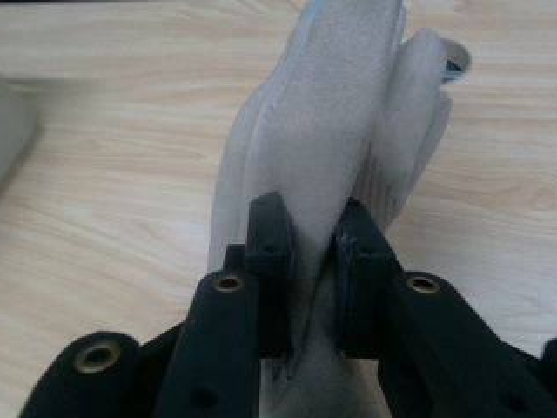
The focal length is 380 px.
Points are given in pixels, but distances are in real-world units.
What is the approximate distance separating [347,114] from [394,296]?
0.049m

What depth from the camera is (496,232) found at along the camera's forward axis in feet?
0.645

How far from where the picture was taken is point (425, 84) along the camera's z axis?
0.130 meters

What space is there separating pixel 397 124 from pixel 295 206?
58mm

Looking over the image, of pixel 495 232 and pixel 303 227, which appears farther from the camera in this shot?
pixel 495 232

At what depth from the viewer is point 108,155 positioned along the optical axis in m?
0.279

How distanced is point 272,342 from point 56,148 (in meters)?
0.288

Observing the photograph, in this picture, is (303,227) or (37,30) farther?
(37,30)

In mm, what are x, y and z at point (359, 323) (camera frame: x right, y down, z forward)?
(17, 24, 79)

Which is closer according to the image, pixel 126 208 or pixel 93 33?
pixel 126 208

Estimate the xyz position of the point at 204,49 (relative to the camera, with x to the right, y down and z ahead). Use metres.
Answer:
(-0.065, -0.139, 0.326)

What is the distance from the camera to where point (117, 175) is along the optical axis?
0.878 ft

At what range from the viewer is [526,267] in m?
0.185

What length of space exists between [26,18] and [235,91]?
1.022 ft

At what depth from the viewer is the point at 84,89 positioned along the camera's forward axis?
1.079ft

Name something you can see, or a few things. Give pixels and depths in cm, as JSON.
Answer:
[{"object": "glove", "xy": [333, 105], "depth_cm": 9.8}]

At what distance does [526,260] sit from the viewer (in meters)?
0.187

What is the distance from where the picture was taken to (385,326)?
0.075m
